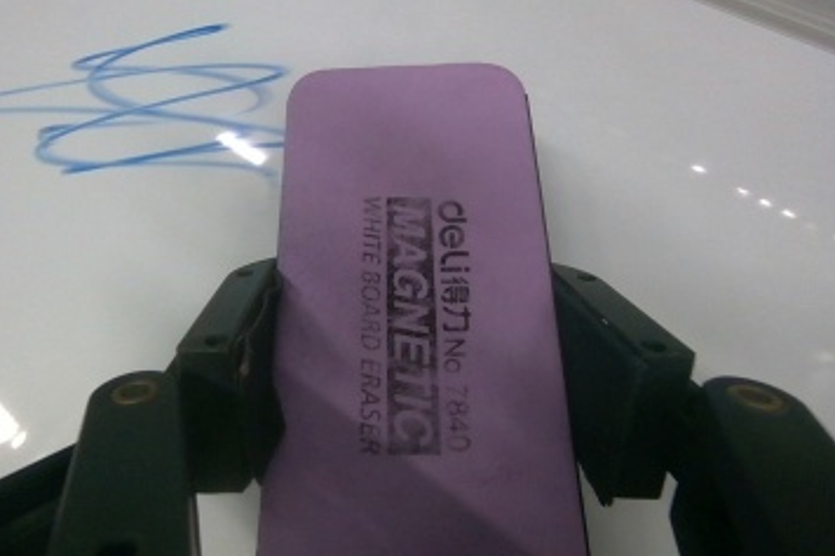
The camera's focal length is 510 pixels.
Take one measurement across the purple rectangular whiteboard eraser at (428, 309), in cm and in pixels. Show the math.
Real size ~ 4.6 cm
Edge pixels: (280, 309), (552, 309)
Size in the image = 552 - 280 = 272 px
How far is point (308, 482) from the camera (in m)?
0.079
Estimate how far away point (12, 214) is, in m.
0.133
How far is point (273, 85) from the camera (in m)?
0.144
